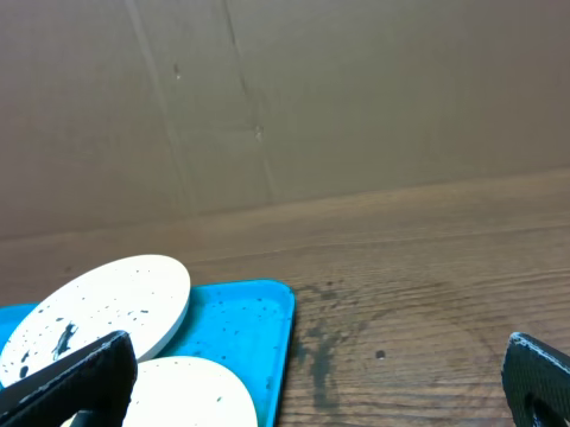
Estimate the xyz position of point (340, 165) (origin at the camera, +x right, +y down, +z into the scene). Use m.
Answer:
(0.089, -0.076, 0.608)

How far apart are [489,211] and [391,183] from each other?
164mm

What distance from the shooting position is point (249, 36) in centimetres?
55.1

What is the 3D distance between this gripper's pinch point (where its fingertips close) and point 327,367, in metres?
0.245

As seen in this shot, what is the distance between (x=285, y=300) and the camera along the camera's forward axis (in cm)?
39.4

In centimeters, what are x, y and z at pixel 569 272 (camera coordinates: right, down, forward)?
(27.4, 5.7, 34.7)

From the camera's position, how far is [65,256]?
65.3 cm

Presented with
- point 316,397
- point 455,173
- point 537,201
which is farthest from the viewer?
point 455,173

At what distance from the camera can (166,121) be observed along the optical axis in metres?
0.631

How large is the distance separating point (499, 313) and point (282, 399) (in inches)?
7.90

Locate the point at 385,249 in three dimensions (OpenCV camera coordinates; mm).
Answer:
(122, 44, 457)

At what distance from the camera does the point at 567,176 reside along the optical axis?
1.698 feet

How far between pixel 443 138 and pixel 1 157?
2.463 ft

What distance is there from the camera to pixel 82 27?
23.23 inches

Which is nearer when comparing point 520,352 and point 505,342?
point 520,352

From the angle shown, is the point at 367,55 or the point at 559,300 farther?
the point at 367,55

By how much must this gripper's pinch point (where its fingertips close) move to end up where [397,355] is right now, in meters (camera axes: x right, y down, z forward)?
(0.085, 0.083, 0.218)

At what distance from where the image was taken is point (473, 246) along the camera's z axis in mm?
423

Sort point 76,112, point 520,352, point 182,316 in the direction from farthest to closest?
point 76,112 > point 182,316 > point 520,352

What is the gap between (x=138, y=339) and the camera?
1.269 ft

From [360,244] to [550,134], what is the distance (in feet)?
1.094

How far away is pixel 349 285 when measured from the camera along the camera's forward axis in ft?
1.348

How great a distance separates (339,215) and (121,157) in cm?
38.3

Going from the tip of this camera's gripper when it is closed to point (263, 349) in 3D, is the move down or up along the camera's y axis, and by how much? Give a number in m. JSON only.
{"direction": "down", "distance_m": 0.088}

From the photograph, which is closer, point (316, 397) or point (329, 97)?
point (316, 397)

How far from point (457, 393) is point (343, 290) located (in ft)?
0.524

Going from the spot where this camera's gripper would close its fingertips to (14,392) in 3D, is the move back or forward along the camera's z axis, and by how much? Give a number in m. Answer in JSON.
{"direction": "back", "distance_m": 0.027}
